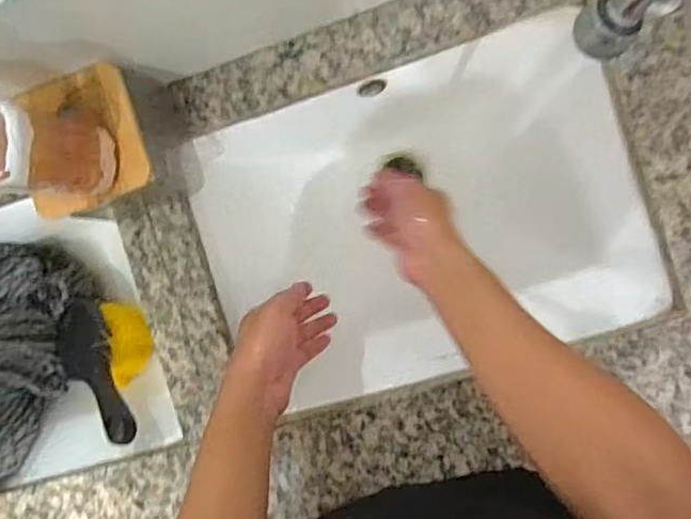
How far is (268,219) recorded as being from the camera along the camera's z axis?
71.8 cm

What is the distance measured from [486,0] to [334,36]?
144 mm

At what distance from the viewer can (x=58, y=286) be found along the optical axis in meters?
0.757

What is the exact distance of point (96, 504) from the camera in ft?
2.085

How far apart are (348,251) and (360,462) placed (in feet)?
0.865

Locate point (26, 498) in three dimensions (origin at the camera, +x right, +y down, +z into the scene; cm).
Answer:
(-33.8, 25.2, 64.9)

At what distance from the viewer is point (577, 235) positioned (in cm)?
64.5

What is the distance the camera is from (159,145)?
59.9cm

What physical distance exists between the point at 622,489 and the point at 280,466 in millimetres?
330

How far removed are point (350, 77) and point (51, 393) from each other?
511 mm

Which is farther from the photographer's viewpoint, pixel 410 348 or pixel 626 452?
pixel 410 348

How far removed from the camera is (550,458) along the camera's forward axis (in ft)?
1.408

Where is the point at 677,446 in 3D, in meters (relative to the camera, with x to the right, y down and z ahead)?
(0.213, 0.120, 0.385)

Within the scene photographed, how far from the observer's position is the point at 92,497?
636 millimetres

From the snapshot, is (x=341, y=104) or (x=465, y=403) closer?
(x=465, y=403)

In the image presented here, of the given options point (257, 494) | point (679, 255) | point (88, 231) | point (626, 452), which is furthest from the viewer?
point (88, 231)

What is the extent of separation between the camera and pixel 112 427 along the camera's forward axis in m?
0.611

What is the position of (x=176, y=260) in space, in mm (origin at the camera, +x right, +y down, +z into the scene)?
(-170, 0, 612)

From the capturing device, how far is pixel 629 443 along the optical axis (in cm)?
38.6

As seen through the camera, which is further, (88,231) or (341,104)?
(88,231)

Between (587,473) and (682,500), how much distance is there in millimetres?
57

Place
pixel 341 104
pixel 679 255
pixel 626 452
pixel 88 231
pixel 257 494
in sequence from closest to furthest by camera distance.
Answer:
pixel 626 452
pixel 257 494
pixel 679 255
pixel 341 104
pixel 88 231

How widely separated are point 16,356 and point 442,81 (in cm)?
56.6
